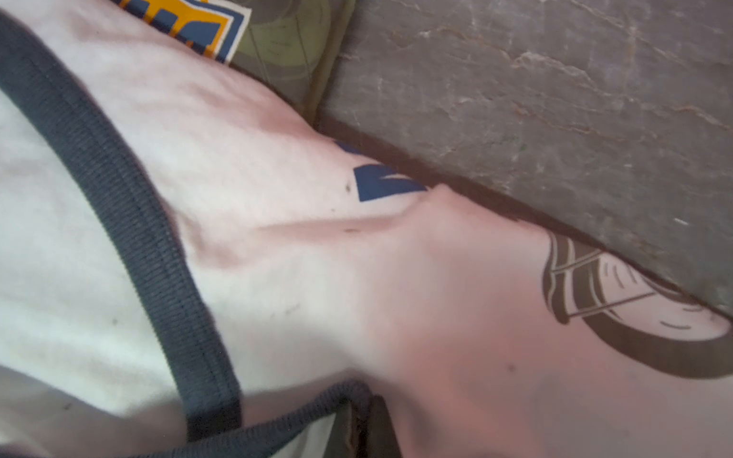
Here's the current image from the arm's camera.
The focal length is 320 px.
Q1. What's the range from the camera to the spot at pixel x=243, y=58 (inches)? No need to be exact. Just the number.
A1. 5

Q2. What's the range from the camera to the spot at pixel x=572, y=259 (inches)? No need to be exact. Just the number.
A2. 5

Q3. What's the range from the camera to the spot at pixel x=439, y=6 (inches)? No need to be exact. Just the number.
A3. 7

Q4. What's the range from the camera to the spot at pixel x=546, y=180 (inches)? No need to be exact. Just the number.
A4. 6

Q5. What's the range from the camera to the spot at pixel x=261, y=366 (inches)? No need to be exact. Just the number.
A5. 4

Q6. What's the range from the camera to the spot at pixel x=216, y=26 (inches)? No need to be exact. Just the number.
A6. 5

